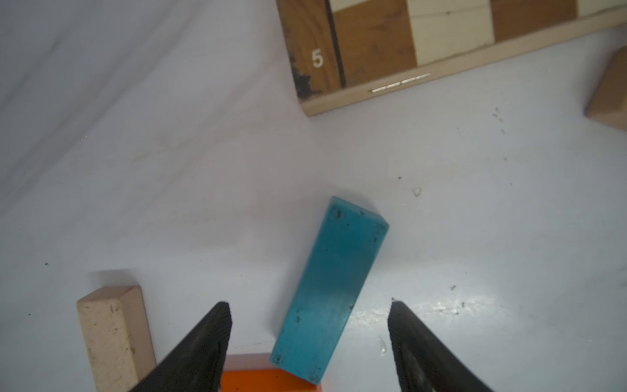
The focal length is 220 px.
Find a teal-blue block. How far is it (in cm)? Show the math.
Location: (330, 288)
Opposite edges: (290, 373), (362, 208)
Apparent size = sqrt((362 - 290)^2 + (373 - 208)^2) = 180 px
Physical size: about 9.1 cm
Depth = focal length * physical size / apparent size = 220 * 9.1 / 180 = 11.1 cm
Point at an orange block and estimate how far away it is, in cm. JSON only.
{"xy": [268, 376], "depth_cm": 13.1}
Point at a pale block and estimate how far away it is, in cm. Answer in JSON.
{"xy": [113, 335], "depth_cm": 12.6}
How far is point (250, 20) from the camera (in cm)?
10.7
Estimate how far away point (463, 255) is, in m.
0.11
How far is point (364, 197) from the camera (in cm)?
11.5
